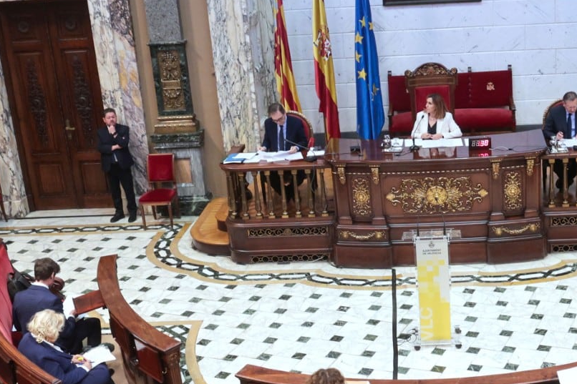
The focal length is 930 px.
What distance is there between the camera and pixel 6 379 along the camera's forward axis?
6526mm

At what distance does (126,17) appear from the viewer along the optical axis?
11256 mm

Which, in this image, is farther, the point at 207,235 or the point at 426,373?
the point at 207,235

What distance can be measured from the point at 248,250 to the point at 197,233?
34.9 inches

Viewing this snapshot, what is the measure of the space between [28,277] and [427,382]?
391 cm

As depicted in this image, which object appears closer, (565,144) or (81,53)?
(565,144)

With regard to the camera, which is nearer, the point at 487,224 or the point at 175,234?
the point at 487,224

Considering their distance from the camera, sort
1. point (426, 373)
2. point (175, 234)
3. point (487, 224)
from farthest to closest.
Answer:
point (175, 234)
point (487, 224)
point (426, 373)

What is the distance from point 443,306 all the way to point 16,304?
3.27 meters

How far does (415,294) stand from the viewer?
8.82 m

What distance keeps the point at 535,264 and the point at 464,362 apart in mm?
2193

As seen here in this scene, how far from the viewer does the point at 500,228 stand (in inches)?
365

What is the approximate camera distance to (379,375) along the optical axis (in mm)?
7282

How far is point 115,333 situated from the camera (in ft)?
23.4

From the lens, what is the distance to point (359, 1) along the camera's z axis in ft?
36.7

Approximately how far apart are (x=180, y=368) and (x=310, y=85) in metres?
6.38

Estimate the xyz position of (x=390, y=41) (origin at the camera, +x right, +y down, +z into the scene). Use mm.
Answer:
(1384, -2032, 12465)

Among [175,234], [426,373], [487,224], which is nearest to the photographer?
[426,373]

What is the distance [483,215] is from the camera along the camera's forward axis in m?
9.37

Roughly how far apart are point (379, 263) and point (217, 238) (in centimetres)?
193

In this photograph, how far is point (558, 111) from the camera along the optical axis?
9901mm

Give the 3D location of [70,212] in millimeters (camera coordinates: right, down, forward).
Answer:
(-2756, 259, 12340)

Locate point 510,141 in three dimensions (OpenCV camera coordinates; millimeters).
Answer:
(2347, -533, 9624)
